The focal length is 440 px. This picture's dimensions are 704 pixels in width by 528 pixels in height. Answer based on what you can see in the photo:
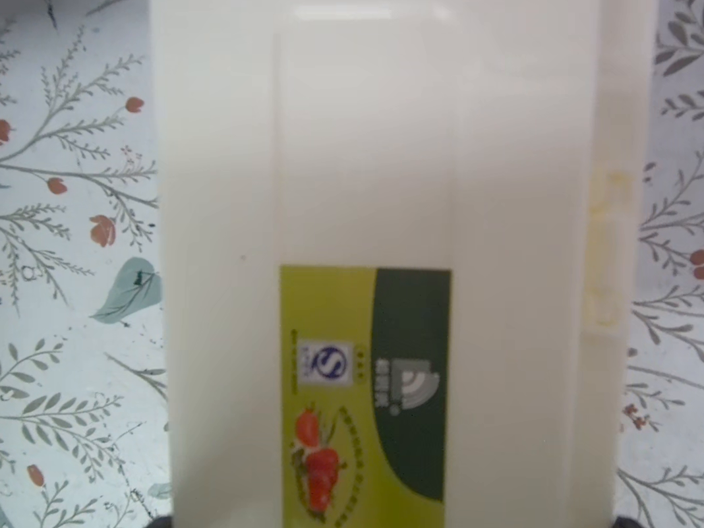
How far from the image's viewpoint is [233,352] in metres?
0.093

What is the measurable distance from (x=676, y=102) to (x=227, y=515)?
0.178m

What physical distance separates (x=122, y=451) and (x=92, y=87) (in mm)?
136

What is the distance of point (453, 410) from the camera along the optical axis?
0.303ft

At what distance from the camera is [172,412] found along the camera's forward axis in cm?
9.6

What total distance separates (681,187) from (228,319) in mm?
153

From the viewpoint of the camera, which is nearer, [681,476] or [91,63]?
[681,476]

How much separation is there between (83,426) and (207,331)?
0.459ft

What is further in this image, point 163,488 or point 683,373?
point 163,488

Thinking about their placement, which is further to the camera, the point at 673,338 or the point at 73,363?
the point at 73,363

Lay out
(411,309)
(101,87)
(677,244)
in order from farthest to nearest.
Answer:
1. (101,87)
2. (677,244)
3. (411,309)

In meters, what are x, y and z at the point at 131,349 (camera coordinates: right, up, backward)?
(-0.088, -0.033, -0.187)

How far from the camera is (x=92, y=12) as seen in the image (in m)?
0.182

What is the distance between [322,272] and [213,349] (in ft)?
0.087

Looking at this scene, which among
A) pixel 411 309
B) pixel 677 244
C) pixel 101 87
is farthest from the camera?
pixel 101 87

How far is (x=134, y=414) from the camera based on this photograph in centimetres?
18.8

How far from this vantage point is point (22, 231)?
0.635 feet

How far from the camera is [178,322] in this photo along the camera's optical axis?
3.66 inches

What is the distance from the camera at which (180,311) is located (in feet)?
0.304

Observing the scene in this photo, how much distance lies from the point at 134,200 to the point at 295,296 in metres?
0.119

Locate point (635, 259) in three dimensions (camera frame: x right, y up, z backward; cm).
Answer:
(10.0, 0.1, -14.7)

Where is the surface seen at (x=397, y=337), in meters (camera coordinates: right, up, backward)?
(0.010, -0.015, -0.092)

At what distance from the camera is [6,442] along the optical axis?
201 mm
